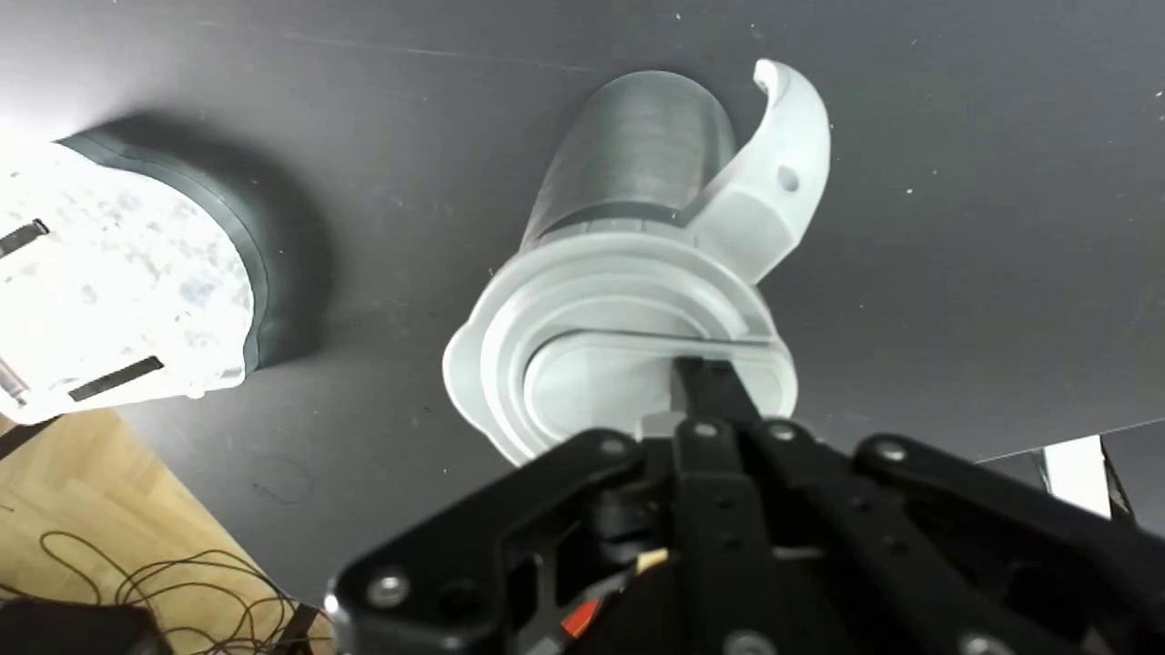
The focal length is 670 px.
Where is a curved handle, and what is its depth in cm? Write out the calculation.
Pixel: (746, 216)
Opposite edges: (735, 157), (820, 199)
Apparent size = √((820 - 735)² + (199 - 157)²) = 95 px
Actual size ≈ 2.6 cm
Depth = focal length × actual size / apparent size = 670 × 2.6 / 95 = 18.3 cm
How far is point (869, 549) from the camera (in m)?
0.09
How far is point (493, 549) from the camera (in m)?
0.09
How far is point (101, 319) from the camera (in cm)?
46.7
